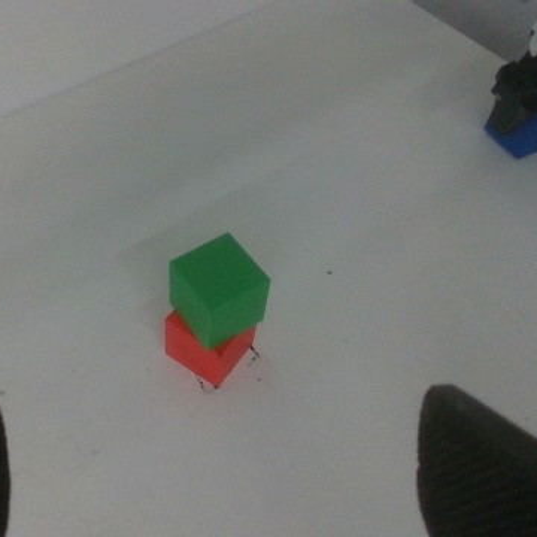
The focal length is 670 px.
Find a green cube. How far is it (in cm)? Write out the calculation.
Position in the image: (218, 281)
Opposite edges: (196, 248), (242, 330)
Span in pixels = √((242 - 196)² + (330 - 248)²) = 94 px
True span ≈ 6.9 cm
Depth = focal length · true span / span in pixels = 670 · 6.9 / 94 = 49.2 cm
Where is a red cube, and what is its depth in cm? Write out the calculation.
Position in the image: (212, 363)
Opposite edges: (166, 344), (240, 358)
Span in pixels = √((240 - 166)² + (358 - 344)²) = 75 px
True span ≈ 5.9 cm
Depth = focal length · true span / span in pixels = 670 · 5.9 / 75 = 52.7 cm
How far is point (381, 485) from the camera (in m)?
0.476
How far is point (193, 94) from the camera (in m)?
0.747
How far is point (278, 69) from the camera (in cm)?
77.0
